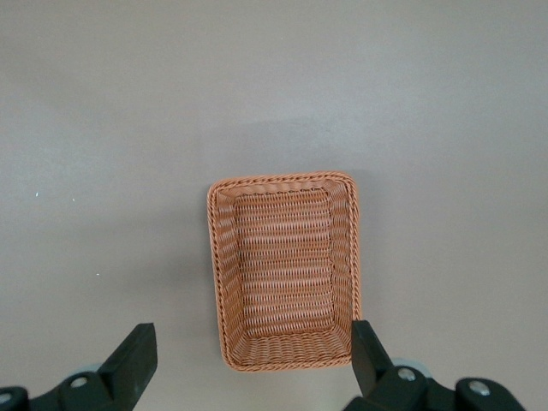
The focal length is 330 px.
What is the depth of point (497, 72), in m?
0.561
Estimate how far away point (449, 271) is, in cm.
61.0
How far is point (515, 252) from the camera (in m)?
0.603
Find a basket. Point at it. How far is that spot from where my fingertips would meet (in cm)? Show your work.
Where the fingertips would meet: pixel (254, 327), depth ≈ 16.4 cm
Basket: pixel (284, 230), depth ≈ 59.8 cm
Ahead = object depth − fingertip depth = 59.8 − 16.4 = 43.4 cm
Right of the fingertips ≈ 2.6 cm
Down from the fingertips ≈ -1.7 cm
Total distance = √(ahead² + right² + down²) = √(43.4² + 2.6² + (-1.7)²) = 43.5 cm
